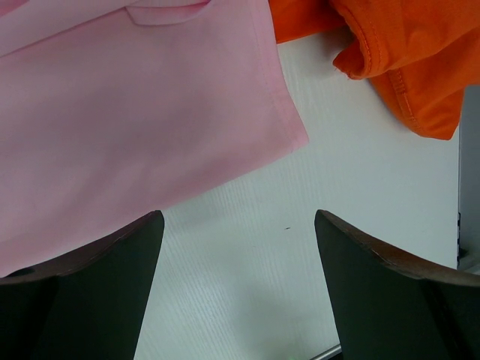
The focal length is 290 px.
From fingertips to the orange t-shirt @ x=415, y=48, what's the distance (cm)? 16.8cm.
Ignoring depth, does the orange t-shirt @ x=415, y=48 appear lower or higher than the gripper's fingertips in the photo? Higher.
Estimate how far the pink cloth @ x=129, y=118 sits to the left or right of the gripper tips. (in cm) 8.0cm left.
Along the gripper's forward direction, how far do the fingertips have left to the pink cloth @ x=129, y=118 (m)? 0.090m.
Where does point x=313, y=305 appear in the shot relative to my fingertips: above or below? Below.
